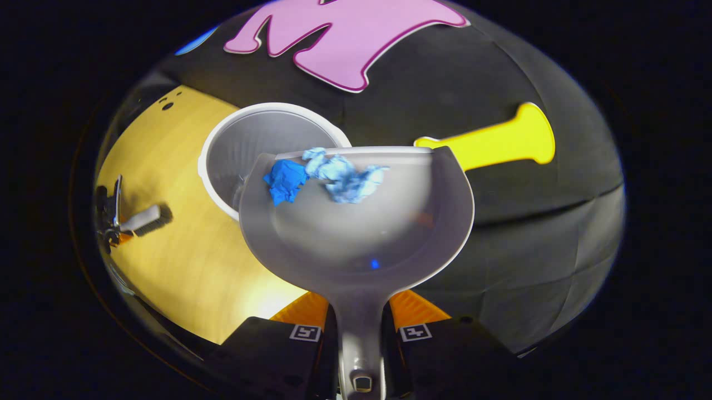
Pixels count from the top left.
The range from the camera to point (x=246, y=146) is 268 mm.
The distance from the camera to point (x=434, y=218) is 165 mm.
Of point (x=411, y=272) and point (x=408, y=243), the one farther from the camera is point (x=408, y=243).
The photo places point (x=467, y=225) at a depth of 128 mm.
The segment joining point (x=344, y=232) and point (x=290, y=143) has a length of 248 mm.
For point (x=344, y=232) versus point (x=290, y=143), the deeper object is point (x=290, y=143).
